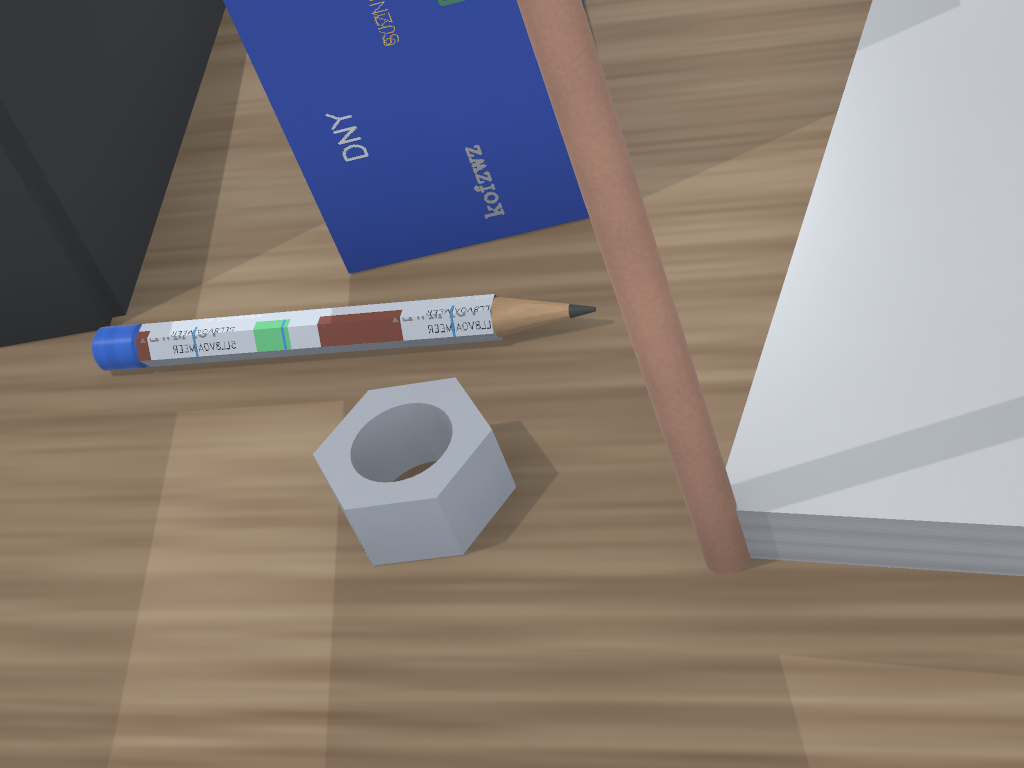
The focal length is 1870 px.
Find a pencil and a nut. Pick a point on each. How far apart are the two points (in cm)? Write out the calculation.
Pencil: at (324, 331), depth ≈ 40.9 cm
Nut: at (403, 444), depth ≈ 37.8 cm
Difference in the image plane ≈ 3.0 cm
Depth difference = 40.9 - 37.8 = 3.1 cm
Straight-line distance = √(difference in the image plane² + depth difference²) = √(3.0² + 3.1²) = 4.3 cm
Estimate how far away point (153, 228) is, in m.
0.47
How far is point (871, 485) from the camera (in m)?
0.33
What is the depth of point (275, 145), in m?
0.48
